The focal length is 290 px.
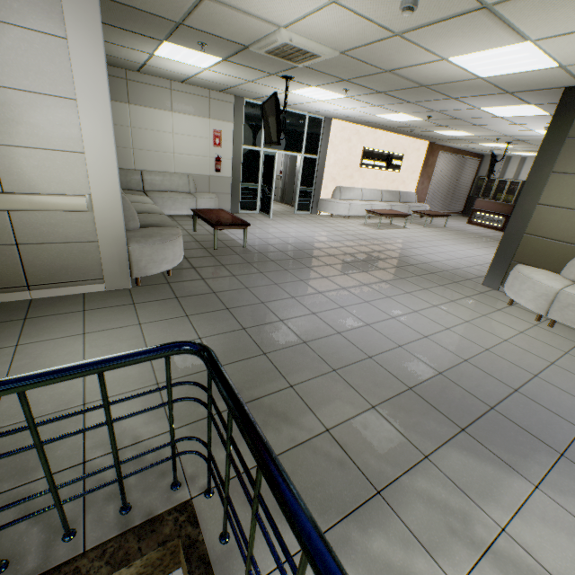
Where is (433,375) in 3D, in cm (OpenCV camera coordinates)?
(147, 89, 289)

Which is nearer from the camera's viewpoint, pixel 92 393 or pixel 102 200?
pixel 92 393

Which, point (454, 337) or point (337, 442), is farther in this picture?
point (454, 337)

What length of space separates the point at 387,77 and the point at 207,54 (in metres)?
3.13

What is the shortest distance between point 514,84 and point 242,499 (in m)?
6.48

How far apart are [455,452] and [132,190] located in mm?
8409

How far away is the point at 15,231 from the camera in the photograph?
3043 mm

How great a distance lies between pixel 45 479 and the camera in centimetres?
163

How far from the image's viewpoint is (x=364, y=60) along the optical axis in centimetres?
432

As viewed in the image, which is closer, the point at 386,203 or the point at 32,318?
the point at 32,318

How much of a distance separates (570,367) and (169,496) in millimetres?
4299

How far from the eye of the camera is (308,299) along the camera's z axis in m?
4.17

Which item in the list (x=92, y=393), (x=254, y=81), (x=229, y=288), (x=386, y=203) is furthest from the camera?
(x=386, y=203)

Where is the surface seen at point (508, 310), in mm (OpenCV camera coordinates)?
(3569, 371, 4652)

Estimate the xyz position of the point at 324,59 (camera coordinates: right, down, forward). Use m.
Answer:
(0.56, -3.44, 4.35)

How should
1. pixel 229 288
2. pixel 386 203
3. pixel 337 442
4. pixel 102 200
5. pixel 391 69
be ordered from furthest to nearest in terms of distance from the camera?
pixel 386 203
pixel 391 69
pixel 229 288
pixel 102 200
pixel 337 442

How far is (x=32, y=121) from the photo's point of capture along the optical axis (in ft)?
9.16

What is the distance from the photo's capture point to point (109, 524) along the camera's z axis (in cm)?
147

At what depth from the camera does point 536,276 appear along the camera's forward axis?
442 centimetres

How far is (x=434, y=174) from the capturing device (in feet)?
46.2

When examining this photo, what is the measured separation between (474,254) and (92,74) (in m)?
8.93

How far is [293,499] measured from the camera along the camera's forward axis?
76 centimetres

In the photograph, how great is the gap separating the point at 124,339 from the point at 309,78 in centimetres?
570
